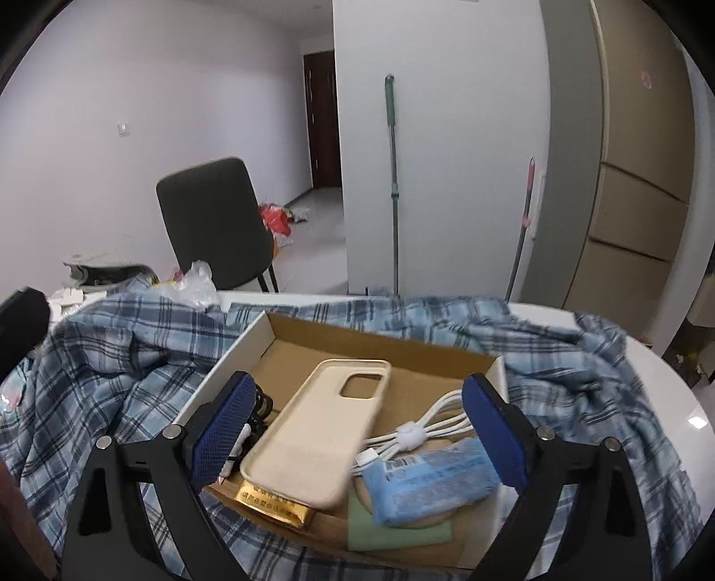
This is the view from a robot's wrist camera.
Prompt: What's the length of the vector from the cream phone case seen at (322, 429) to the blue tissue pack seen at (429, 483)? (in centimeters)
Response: Best guess: 8.9 cm.

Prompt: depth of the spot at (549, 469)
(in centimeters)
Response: Its depth is about 4.9 cm.

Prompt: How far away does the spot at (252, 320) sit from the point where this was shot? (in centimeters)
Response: The camera is 32.0 cm from the spot at (252, 320).

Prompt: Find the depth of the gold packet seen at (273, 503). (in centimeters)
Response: 14.1 cm, roughly.

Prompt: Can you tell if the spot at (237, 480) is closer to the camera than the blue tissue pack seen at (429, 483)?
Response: Nope

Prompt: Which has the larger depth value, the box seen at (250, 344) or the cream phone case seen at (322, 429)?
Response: The box, I'd say.

